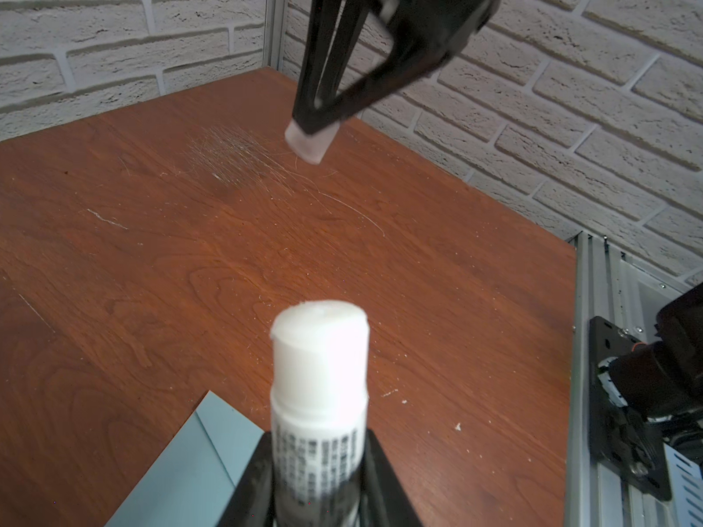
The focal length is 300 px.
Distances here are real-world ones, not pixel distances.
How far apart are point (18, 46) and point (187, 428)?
18.51 inches

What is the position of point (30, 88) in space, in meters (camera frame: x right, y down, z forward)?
(-0.417, -0.214, 0.348)

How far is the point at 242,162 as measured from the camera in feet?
1.43

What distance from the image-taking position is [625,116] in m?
0.50

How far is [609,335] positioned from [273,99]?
64.7 centimetres

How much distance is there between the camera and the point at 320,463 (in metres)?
0.06

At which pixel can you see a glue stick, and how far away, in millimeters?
[320,388], 61 millimeters

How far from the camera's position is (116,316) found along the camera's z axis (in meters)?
0.25

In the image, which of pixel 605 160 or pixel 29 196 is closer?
pixel 29 196

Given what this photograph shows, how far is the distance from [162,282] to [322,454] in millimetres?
289

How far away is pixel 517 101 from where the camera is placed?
21.52 inches

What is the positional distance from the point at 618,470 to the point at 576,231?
41.9cm

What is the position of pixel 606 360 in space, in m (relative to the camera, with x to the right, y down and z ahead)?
(0.306, 0.111, 0.396)

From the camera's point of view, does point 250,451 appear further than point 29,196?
No

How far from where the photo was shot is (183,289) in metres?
0.29

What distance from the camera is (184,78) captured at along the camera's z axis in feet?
1.75

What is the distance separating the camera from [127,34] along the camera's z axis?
42.0 cm

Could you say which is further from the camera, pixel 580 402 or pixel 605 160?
pixel 605 160
